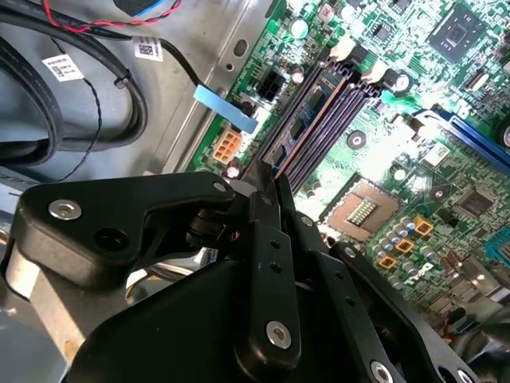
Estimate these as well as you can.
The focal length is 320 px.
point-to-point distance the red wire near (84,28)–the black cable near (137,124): 2.4 inches
